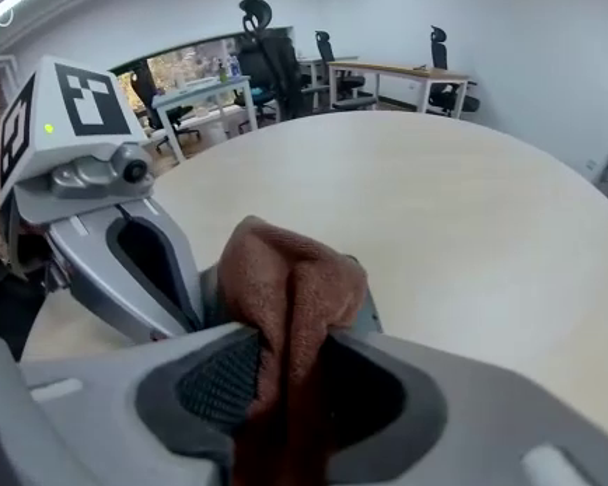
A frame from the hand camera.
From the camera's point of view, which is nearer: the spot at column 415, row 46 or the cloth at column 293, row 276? cloth at column 293, row 276
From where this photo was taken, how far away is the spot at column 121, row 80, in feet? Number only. 6.1
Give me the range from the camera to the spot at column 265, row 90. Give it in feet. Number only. 7.2
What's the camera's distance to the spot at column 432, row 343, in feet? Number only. 0.4
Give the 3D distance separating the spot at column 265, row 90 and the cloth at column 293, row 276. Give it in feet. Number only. 9.4
